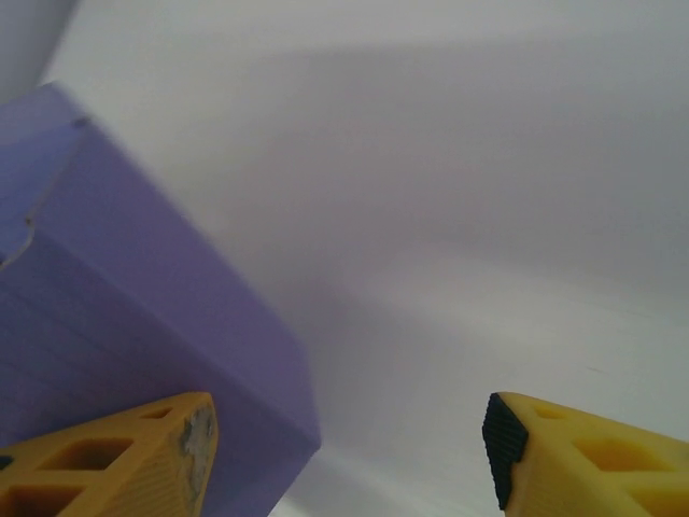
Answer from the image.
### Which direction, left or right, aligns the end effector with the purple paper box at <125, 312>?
left

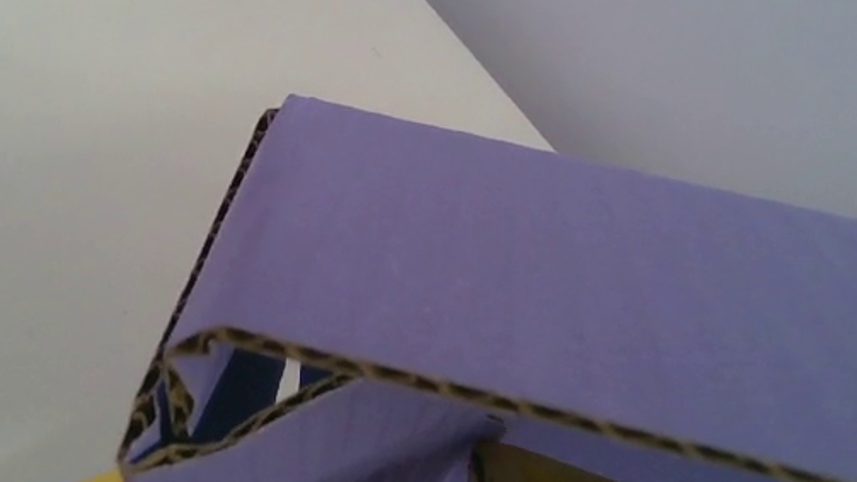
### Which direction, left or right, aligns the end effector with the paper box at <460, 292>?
right

